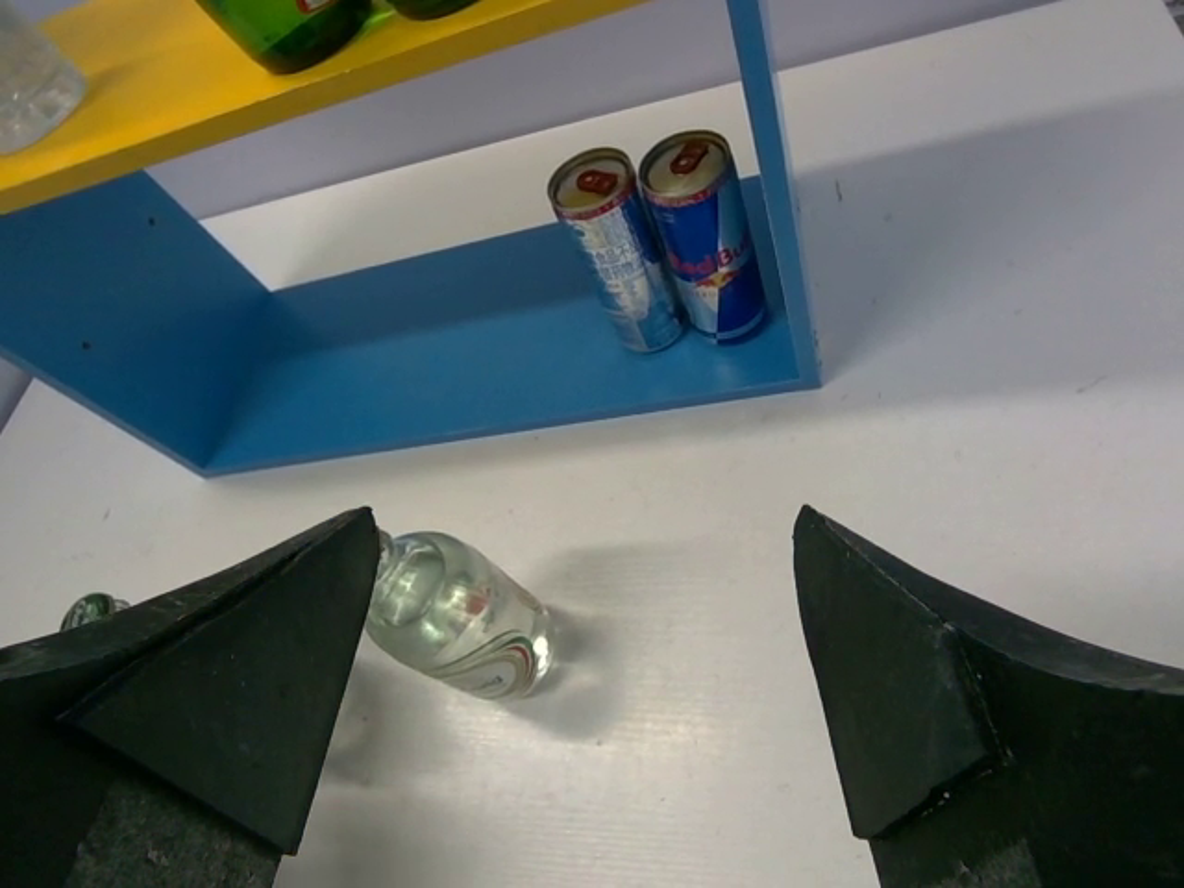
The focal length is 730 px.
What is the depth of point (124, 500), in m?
0.636
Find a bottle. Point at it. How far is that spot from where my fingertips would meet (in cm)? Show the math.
Where the fingertips would meet: pixel (581, 530), depth: about 14.9 cm
Bottle: pixel (450, 615), depth: about 33.5 cm
Ahead = object depth - fingertip depth = 33.5 - 14.9 = 18.6 cm
Right of the fingertips: about -6.7 cm
Down from the fingertips: about 6.2 cm
Distance = sqrt(ahead^2 + right^2 + down^2) = sqrt(18.6^2 + (-6.7)^2 + 6.2^2) = 20.7 cm
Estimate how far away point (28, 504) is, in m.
0.680
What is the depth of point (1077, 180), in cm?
47.7
